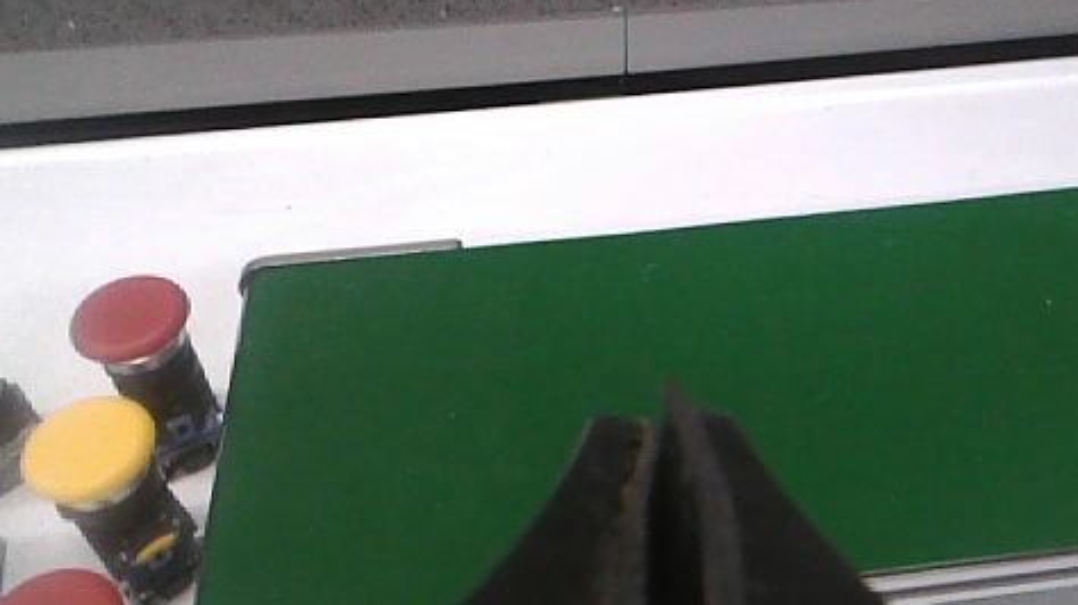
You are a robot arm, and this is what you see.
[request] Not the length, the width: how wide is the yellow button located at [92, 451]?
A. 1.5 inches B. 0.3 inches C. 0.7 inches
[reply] A
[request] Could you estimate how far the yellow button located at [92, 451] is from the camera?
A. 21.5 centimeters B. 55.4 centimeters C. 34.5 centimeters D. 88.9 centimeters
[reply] C
